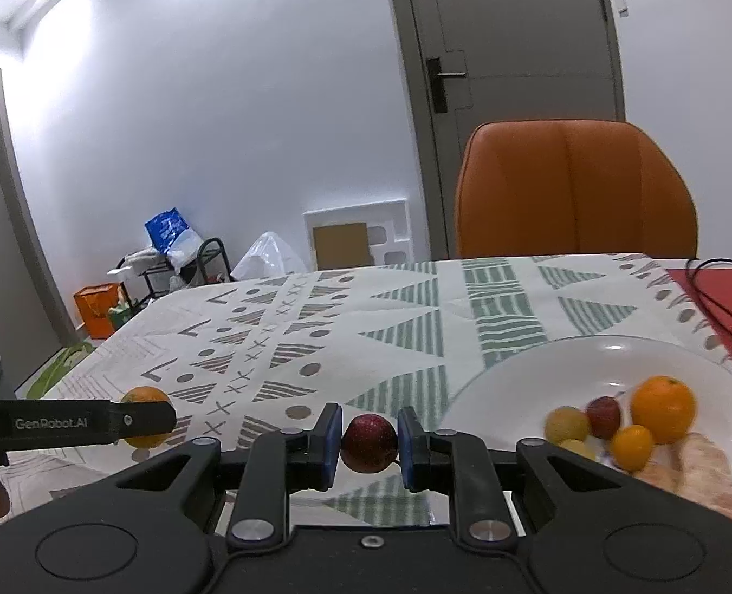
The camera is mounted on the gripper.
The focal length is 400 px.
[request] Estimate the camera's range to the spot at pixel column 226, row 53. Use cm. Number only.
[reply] 148.5
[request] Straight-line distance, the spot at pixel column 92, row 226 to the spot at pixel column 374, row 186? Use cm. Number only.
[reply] 171.5
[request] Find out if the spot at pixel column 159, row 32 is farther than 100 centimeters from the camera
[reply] yes
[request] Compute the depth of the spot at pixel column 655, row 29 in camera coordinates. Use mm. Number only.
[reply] 834
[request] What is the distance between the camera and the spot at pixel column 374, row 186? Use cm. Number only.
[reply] 165.8
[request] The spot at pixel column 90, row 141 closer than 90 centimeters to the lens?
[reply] no
